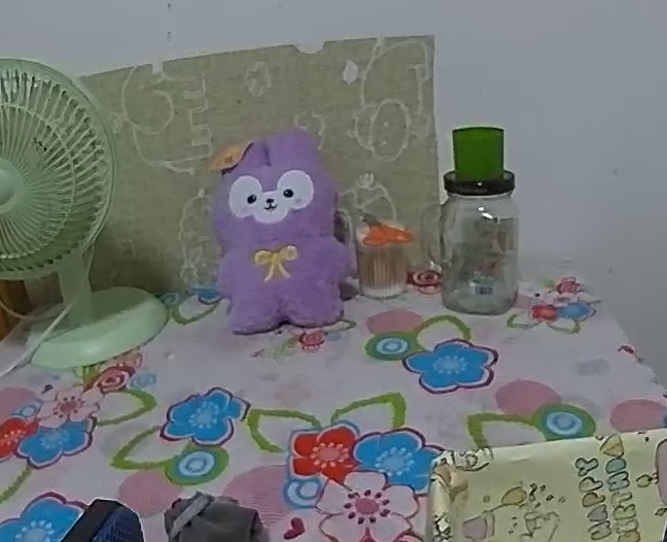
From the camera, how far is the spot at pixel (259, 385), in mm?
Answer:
556 mm or so.
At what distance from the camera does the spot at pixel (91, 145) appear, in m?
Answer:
Looks like 0.544 m.
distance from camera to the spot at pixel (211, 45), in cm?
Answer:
The depth is 69.6 cm.
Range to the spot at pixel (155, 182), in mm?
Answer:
About 755 mm from the camera.
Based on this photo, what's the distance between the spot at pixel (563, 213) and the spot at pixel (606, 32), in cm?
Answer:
23.3 cm or so.
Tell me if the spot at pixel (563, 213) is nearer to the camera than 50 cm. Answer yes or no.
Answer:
no
